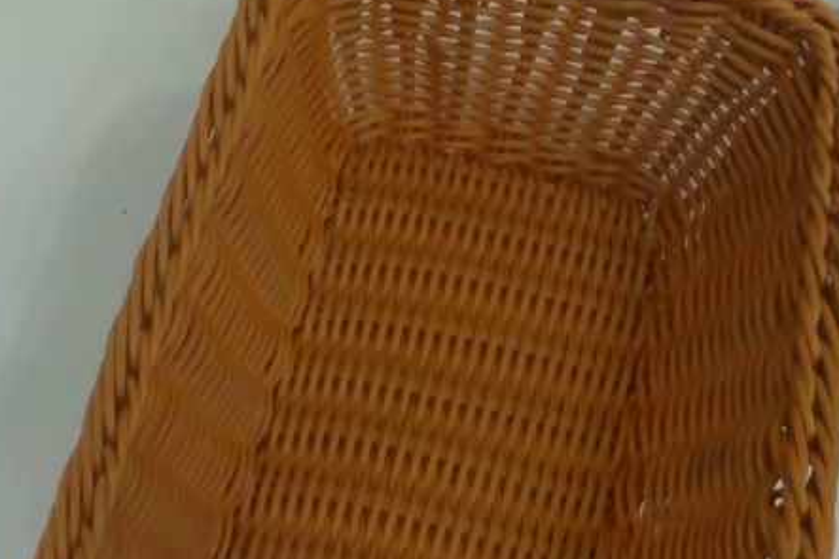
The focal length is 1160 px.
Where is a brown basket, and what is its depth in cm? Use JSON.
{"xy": [487, 306], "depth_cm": 47.5}
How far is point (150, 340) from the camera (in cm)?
36.9
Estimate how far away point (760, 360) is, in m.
0.382
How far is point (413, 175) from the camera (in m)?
0.498
